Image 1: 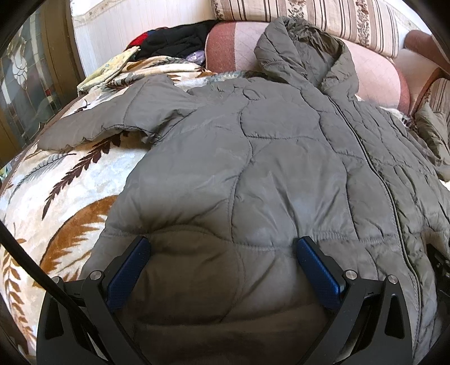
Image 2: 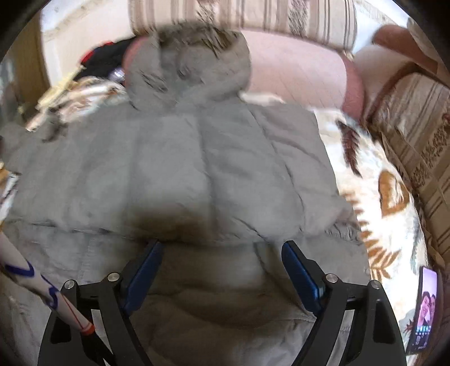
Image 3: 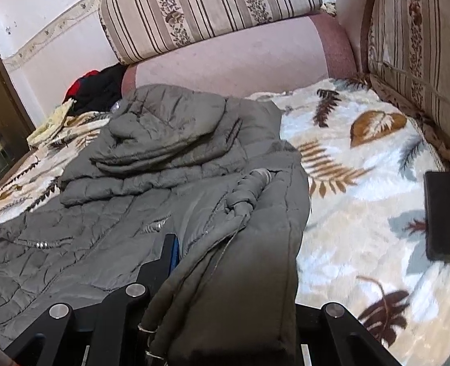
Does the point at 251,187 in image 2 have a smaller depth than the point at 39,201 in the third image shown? yes
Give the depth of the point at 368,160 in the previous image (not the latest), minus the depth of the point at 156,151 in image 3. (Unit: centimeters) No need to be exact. -14cm
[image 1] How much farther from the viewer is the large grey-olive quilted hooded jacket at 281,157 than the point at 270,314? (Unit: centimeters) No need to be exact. 6cm
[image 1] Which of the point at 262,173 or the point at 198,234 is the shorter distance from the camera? the point at 198,234
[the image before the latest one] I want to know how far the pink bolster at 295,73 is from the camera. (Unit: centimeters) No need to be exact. 35cm
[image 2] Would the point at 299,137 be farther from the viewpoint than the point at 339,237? yes
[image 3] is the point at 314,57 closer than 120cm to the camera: yes
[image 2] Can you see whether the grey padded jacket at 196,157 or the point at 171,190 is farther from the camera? the grey padded jacket at 196,157
